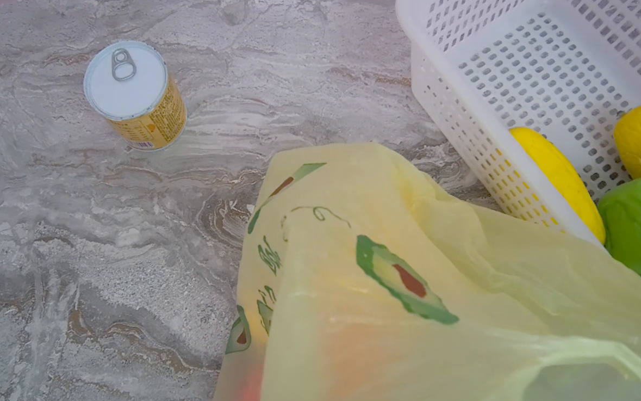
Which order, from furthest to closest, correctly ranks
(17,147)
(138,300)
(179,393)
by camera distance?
(17,147) > (138,300) > (179,393)

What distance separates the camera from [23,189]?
0.35 meters

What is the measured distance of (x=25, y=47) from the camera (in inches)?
15.73

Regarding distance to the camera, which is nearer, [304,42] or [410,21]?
[410,21]

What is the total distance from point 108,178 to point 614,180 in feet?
1.65

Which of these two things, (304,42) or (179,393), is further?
(304,42)

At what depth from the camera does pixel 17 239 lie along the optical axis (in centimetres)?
33.3

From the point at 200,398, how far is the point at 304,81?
0.31m

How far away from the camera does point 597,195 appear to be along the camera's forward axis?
38.2 centimetres

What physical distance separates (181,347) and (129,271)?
0.279ft

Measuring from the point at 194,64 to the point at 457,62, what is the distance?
0.28m

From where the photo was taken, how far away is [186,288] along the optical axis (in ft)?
1.08

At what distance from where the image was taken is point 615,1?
1.337 feet

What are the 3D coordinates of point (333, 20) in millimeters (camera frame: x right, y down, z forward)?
(11, -187, 432)

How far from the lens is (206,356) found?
12.31 inches

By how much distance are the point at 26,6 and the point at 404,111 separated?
448 mm

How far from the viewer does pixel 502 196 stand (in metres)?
0.35

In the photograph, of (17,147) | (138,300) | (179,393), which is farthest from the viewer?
(17,147)

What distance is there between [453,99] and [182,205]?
26.1 centimetres

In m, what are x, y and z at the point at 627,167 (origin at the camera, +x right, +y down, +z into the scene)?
(0.289, -0.027, 0.377)

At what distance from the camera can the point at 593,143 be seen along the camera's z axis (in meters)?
0.40

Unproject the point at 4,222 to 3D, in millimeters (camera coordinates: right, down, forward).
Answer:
(-314, 20, 337)

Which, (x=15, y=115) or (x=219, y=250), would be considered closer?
(x=219, y=250)
